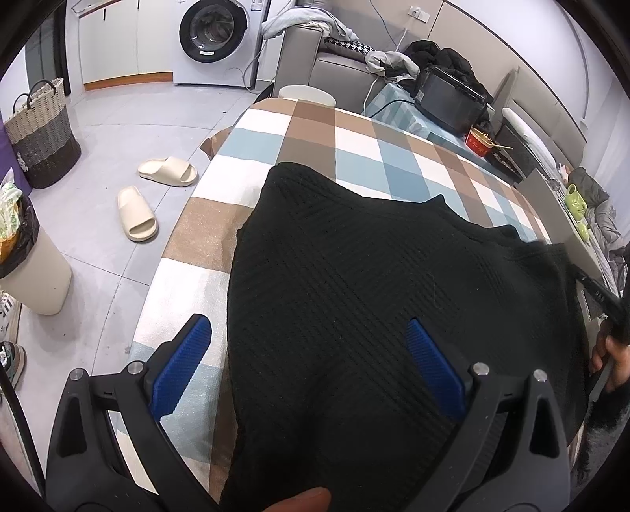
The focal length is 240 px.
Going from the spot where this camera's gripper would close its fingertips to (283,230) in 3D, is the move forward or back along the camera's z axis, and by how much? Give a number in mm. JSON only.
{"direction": "forward", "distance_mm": 63}

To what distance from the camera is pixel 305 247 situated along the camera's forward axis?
7.58 inches

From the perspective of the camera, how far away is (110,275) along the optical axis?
2.018ft

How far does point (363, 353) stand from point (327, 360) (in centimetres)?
2.7

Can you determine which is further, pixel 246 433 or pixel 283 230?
pixel 283 230

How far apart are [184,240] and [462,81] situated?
1.522 m

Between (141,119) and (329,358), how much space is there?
1.687 meters

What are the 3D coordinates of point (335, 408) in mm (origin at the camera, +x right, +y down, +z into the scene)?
(17, 101, 131)

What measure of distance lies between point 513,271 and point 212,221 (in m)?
0.368

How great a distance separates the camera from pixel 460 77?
90.0cm

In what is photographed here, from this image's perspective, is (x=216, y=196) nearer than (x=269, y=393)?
No

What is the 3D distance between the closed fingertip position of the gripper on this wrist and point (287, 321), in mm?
30

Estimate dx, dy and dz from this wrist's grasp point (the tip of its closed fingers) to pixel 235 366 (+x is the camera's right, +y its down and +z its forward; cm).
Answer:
(-4.4, 3.5, -0.2)

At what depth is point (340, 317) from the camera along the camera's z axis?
169mm

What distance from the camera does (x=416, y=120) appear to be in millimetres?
806

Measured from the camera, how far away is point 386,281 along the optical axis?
19.4 centimetres

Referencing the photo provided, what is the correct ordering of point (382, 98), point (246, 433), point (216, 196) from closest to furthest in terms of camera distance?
point (246, 433)
point (216, 196)
point (382, 98)

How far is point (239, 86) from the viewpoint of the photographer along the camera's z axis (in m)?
1.452

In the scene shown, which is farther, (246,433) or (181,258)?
(181,258)

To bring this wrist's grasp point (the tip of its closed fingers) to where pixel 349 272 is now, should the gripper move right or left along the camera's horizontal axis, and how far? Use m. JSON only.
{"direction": "right", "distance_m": 0.033}

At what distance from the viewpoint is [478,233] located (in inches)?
10.88

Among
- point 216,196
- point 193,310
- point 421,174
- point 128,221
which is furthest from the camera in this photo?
point 128,221

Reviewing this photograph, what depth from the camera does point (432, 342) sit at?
0.087m

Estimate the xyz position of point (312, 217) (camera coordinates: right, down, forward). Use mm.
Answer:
(3, -29, 210)

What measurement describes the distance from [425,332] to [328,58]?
62.61 inches

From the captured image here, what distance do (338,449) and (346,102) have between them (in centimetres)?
157.4

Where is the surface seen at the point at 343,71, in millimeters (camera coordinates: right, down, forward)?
(209, -1064, 1149)
